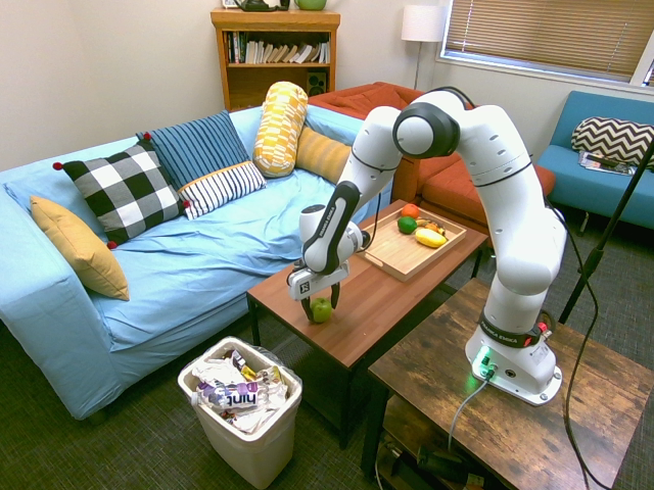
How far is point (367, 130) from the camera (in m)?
0.863
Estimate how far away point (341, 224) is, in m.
0.924
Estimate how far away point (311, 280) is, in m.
1.148
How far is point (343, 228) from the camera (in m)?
0.928
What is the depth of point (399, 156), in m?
0.875
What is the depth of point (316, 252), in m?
0.975
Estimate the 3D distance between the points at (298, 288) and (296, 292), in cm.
1.3
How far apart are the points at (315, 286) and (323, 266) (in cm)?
19.4
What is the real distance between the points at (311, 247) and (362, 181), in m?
0.207
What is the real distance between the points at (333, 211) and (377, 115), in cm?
22.7
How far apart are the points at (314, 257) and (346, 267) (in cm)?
24.9
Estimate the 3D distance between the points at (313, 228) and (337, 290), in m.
0.255
